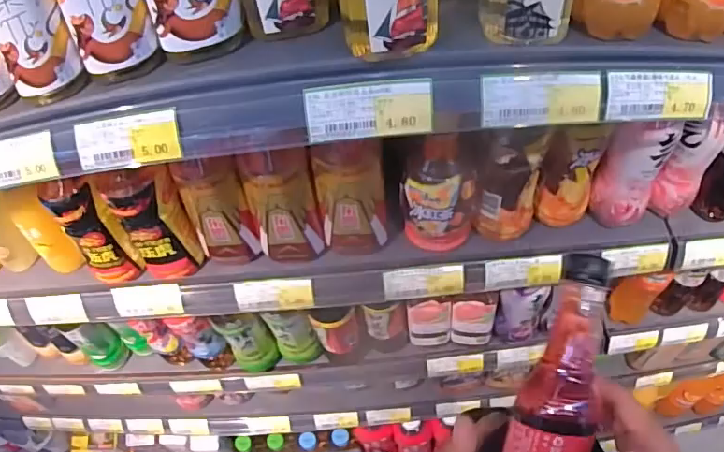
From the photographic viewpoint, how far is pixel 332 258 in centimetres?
59.1

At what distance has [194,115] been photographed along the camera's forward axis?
1.262 feet

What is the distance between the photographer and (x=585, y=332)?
0.331 metres

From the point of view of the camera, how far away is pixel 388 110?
14.83 inches

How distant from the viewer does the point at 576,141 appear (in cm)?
49.0

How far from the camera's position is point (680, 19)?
0.350 meters

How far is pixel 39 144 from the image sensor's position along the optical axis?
1.266 ft

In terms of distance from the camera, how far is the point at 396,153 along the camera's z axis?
0.558m

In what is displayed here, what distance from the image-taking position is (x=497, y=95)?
1.221 ft
